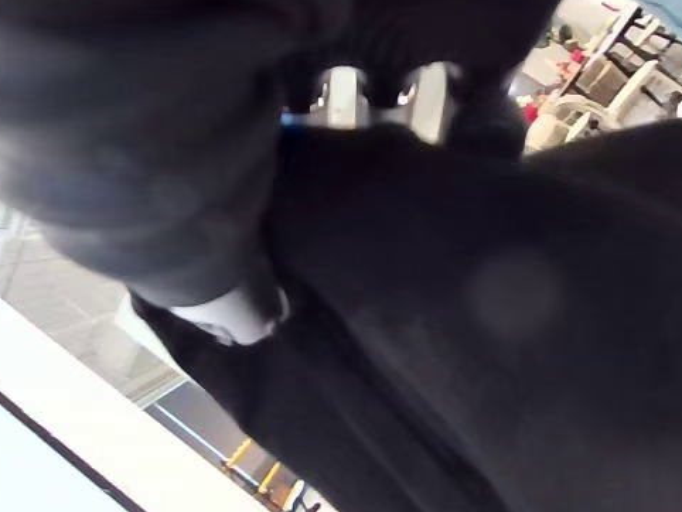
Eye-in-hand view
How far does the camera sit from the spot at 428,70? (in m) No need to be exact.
Close to 0.09 m.

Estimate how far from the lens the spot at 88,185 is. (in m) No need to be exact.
I'd estimate 0.06 m.

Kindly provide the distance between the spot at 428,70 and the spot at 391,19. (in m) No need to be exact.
It comes to 0.02 m.

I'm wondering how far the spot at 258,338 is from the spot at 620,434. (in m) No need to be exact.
It's about 0.08 m.

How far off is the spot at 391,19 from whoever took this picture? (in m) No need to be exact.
I'd estimate 0.07 m.

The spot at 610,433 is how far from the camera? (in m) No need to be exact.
The camera is 0.09 m from the spot at 610,433.

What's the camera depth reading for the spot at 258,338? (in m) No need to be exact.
Maybe 0.10 m.

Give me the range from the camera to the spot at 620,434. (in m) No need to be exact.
0.09 m from the camera.

